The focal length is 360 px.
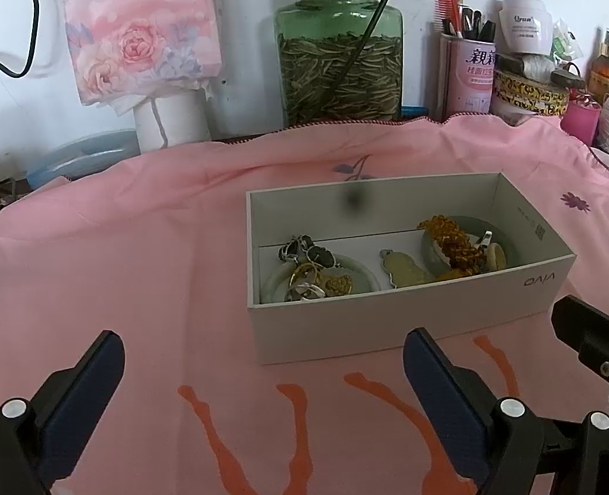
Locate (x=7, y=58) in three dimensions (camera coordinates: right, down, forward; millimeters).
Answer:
(-349, -227, 274)

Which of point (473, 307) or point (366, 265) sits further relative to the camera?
point (366, 265)

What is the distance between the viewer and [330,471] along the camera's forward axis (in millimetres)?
138

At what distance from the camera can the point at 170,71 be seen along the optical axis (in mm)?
245

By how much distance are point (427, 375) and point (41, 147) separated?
49.4 centimetres

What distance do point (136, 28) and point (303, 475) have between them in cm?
31.4

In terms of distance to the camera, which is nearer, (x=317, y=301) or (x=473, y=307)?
(x=317, y=301)

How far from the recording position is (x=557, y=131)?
1.081ft

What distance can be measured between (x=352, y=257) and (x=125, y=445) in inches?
6.98

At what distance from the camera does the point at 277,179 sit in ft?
0.939

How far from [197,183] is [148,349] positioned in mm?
151

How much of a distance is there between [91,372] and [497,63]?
1.542ft

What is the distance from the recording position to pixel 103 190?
0.926ft

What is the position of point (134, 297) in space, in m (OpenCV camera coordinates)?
(-0.110, 0.033, 0.215)

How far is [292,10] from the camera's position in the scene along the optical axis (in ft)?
0.879

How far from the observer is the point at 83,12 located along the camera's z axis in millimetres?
204

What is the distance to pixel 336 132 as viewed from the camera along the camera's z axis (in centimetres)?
28.7

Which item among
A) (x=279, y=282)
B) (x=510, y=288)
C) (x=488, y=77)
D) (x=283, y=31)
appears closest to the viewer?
(x=510, y=288)

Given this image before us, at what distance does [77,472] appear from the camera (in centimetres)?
12.5

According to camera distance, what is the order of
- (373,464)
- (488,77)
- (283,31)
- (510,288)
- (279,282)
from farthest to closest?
(488,77) > (283,31) > (279,282) > (510,288) > (373,464)

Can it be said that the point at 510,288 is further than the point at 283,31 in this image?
No

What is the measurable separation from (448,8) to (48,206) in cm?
46.8

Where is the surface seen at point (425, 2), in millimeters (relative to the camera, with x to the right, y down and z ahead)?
(149, -276, 326)
